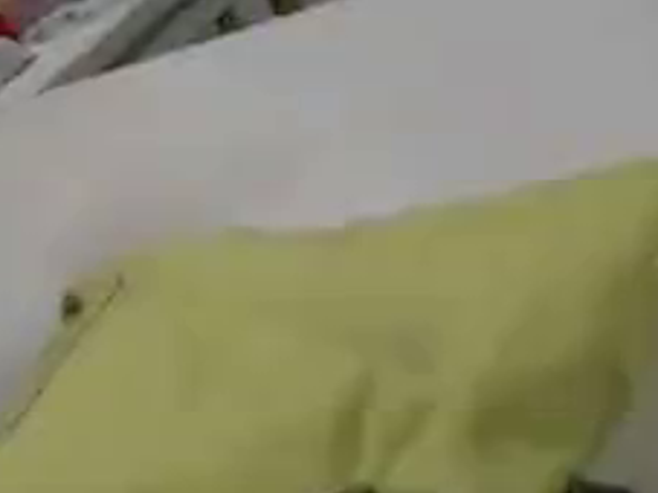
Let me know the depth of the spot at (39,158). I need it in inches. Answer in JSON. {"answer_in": 28.0}
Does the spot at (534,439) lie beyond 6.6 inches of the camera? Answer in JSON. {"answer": true}
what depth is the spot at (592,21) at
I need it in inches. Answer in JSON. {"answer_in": 17.5}
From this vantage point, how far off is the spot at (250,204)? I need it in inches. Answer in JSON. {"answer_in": 18.4}
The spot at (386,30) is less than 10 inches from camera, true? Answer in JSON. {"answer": false}
